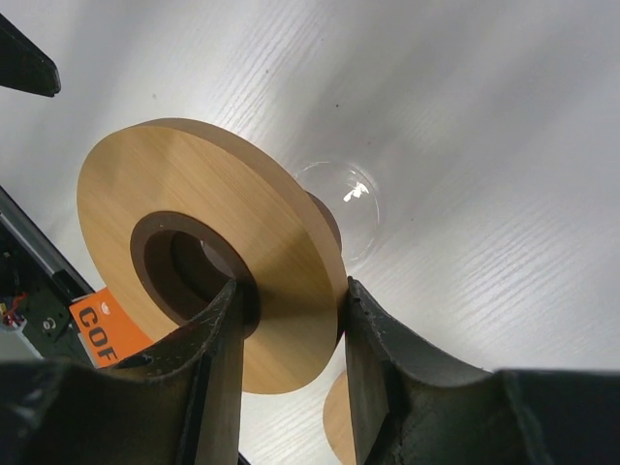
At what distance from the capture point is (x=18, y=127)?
0.384 meters

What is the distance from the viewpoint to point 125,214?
143 mm

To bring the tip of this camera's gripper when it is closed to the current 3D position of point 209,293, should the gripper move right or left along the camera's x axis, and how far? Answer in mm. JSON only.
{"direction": "left", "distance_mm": 40}

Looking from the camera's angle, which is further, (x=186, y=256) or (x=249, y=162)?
(x=186, y=256)

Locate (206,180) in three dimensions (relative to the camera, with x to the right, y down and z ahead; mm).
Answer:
(-32, -17, 118)

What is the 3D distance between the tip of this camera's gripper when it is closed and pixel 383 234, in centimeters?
14.0

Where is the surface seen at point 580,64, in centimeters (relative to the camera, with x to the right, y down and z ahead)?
(15.1, -9.5, 20.9)

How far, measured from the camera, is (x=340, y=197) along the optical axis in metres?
0.279

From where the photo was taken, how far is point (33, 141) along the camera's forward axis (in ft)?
1.255

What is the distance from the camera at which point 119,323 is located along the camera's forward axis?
1.055 ft

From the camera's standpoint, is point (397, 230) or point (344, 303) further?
point (397, 230)

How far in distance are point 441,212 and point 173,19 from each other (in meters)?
0.248

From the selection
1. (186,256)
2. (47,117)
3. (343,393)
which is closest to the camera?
(186,256)

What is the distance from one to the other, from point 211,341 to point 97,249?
0.346 feet

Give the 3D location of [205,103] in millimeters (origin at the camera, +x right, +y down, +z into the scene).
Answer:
(-82, -105, 299)

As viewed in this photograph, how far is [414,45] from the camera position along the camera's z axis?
0.773 ft

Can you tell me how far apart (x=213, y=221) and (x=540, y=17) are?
21.6 centimetres

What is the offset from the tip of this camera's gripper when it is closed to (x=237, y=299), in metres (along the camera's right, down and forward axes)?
(-0.018, -0.001, -0.034)

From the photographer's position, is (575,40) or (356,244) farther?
(356,244)

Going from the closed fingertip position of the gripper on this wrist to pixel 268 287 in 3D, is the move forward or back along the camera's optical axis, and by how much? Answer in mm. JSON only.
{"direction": "back", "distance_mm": 21}

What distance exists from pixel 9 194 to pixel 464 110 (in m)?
0.470

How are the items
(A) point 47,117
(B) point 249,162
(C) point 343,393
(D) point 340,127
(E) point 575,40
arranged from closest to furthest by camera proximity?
(B) point 249,162, (E) point 575,40, (D) point 340,127, (C) point 343,393, (A) point 47,117

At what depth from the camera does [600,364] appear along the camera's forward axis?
0.802 ft

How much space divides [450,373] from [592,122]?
221 mm

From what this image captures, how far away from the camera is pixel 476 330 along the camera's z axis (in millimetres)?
268

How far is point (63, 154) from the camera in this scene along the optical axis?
37.1 cm

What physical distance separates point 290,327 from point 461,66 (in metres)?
0.194
